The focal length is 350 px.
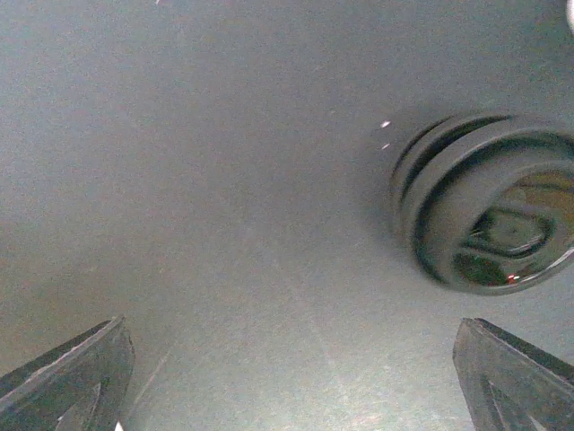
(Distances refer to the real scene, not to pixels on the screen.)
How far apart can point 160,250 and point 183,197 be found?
40 millimetres

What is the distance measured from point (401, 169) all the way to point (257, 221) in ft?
0.31

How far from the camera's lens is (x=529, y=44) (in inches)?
8.28

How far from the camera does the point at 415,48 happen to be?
0.22m

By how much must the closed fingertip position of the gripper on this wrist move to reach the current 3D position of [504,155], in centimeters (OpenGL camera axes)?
(8.6, 5.8, -4.4)

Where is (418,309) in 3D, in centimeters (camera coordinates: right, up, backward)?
(7.9, -5.4, -20.4)

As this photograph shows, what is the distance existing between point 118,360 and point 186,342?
0.15m

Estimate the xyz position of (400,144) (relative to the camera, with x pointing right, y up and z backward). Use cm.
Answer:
(7.3, 4.5, -21.7)

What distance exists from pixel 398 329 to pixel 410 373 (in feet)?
0.08

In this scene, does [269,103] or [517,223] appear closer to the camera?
[517,223]

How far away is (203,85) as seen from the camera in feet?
0.82

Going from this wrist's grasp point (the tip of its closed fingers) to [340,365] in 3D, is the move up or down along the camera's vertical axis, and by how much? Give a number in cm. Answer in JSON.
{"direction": "down", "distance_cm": 5.5}

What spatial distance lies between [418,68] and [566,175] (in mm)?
116

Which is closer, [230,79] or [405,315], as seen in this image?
[405,315]

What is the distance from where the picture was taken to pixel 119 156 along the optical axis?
0.835 ft

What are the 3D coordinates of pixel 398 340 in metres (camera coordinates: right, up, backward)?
(0.067, -0.072, -0.204)

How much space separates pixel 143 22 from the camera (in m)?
0.27

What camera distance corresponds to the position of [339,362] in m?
0.21

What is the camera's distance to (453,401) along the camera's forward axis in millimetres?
194

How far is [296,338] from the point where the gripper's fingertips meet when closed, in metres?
0.13

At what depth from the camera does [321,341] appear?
0.21 metres

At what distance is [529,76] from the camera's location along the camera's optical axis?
208mm

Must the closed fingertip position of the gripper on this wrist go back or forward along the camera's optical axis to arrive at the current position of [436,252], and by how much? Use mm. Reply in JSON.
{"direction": "forward", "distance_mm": 57}

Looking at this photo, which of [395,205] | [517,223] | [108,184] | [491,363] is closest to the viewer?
[491,363]

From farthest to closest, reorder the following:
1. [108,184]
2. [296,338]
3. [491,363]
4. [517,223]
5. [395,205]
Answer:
[108,184] → [296,338] → [395,205] → [517,223] → [491,363]

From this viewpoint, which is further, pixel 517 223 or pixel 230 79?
pixel 230 79

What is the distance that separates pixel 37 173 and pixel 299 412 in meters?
0.26
